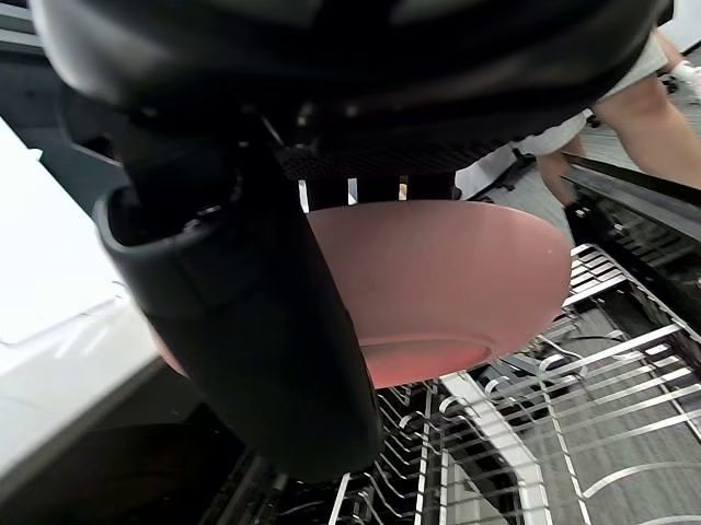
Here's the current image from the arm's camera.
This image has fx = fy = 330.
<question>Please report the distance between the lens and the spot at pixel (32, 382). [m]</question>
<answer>0.172 meters</answer>
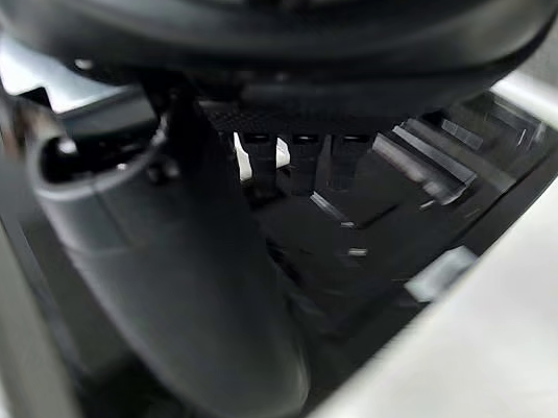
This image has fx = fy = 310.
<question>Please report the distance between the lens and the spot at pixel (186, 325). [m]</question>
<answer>0.059 meters</answer>
